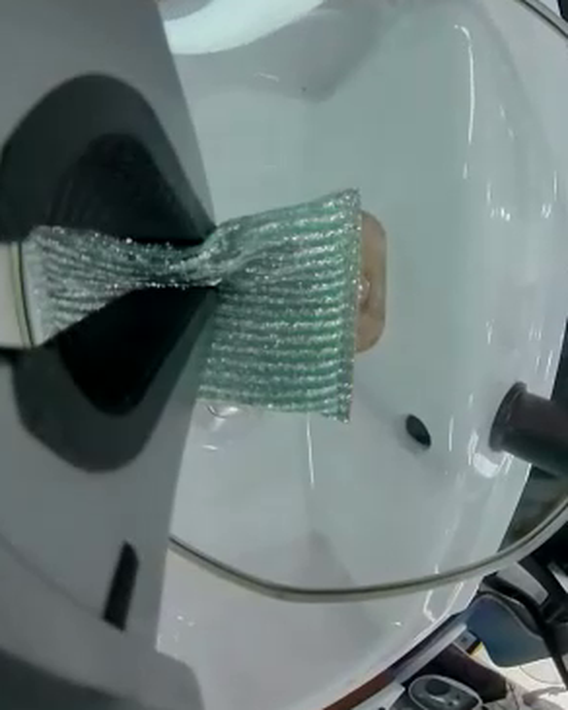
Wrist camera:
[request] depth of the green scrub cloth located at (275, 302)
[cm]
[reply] Approx. 10.8 cm
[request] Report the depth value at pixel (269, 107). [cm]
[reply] Approx. 13.6 cm
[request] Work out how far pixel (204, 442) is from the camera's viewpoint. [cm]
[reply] Approx. 21.7 cm
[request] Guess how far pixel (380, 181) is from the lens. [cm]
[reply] Approx. 12.2 cm
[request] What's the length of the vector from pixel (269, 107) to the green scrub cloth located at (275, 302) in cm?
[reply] Approx. 12.7 cm
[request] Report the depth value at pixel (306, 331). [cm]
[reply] Approx. 10.9 cm
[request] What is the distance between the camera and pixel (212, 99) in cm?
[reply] Approx. 12.9 cm
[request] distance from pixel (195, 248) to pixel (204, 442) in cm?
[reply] Approx. 15.4 cm
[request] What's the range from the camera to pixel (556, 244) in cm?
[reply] Approx. 11.9 cm
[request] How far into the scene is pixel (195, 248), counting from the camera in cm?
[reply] Approx. 10.2 cm
